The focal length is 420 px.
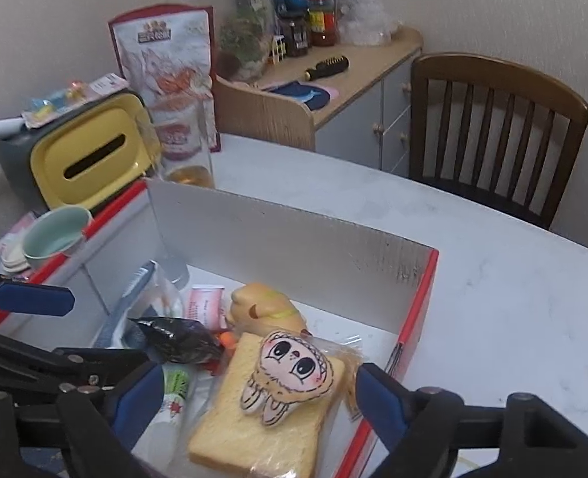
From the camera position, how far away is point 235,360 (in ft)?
0.939

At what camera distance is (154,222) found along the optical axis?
42.0 cm

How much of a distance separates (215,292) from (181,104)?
332 millimetres

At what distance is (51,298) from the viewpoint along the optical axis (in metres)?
0.216

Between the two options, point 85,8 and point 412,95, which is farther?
point 412,95

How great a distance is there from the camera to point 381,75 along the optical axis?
2.637ft

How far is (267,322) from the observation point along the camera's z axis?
331 millimetres

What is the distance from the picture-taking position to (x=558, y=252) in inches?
16.73

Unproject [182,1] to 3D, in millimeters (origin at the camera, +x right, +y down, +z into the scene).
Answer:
(-179, -404, 620)

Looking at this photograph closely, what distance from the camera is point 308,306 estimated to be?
393 millimetres

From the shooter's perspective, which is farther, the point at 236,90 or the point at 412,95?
the point at 412,95

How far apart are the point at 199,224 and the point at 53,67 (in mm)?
430

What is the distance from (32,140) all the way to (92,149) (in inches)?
3.32

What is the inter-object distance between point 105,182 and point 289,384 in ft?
1.389

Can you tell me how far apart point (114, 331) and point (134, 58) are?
0.435 meters

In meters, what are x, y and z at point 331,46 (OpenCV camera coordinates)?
(0.097, -0.472, 0.966)

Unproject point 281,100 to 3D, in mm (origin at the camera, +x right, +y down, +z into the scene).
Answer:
(-16, -206, 610)

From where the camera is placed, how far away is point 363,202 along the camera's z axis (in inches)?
20.26

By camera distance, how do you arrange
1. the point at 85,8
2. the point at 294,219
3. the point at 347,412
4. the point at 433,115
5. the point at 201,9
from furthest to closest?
the point at 433,115
the point at 85,8
the point at 201,9
the point at 294,219
the point at 347,412

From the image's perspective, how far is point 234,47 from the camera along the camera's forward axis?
2.485ft

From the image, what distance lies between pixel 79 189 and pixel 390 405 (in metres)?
0.508

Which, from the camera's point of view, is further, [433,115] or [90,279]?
[433,115]

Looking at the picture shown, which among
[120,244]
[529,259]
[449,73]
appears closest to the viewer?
[120,244]
